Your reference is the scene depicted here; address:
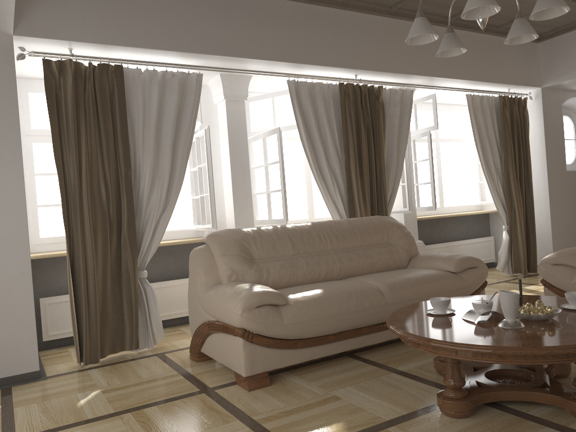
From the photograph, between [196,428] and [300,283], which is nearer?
[196,428]

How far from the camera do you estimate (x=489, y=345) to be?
2.02 meters

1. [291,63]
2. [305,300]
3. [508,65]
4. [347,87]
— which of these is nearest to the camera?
[305,300]

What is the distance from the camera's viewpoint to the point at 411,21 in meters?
5.14

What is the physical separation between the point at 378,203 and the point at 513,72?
258cm

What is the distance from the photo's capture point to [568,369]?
103 inches

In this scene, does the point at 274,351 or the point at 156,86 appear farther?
the point at 156,86

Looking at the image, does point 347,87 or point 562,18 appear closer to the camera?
point 347,87

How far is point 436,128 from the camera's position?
5761mm

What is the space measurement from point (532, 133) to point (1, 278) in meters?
6.07

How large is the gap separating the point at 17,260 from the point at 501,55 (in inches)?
215

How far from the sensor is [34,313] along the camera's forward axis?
3.33 metres

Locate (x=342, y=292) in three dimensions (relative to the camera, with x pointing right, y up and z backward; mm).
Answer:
(349, -489, -3178)

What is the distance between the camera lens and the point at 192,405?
8.71 ft

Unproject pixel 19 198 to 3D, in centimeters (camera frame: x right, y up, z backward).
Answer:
(-178, 12, -331)

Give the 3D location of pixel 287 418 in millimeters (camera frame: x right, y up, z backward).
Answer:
(-4, -975, -2404)

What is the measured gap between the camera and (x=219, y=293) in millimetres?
3090

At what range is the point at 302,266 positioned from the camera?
360cm

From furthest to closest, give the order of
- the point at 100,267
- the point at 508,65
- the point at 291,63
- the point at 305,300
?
the point at 508,65 → the point at 291,63 → the point at 100,267 → the point at 305,300

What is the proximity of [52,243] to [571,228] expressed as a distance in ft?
20.0

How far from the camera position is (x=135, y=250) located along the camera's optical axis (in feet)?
12.4

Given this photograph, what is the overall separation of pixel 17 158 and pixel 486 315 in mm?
3026

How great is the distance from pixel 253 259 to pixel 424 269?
1.30 metres
